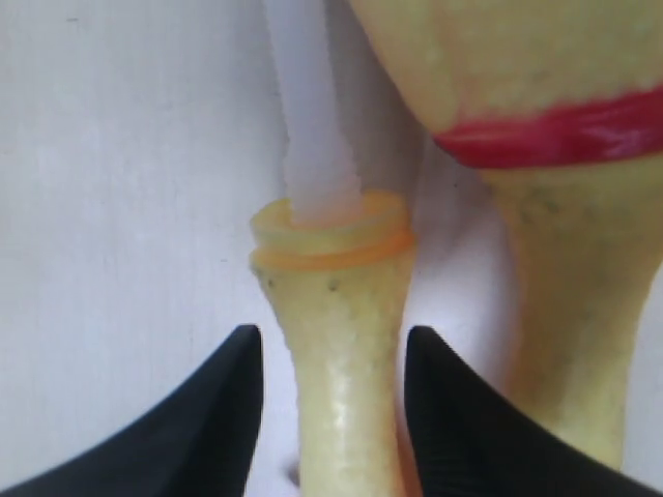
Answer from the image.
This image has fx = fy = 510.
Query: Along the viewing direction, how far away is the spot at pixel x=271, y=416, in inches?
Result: 7
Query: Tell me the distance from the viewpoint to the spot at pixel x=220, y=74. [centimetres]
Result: 14
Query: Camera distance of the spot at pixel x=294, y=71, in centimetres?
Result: 14
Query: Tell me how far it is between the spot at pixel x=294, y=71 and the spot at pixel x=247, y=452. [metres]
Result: 0.09
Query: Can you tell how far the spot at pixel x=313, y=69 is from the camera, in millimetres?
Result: 137
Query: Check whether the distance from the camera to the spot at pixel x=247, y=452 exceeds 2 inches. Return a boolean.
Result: True
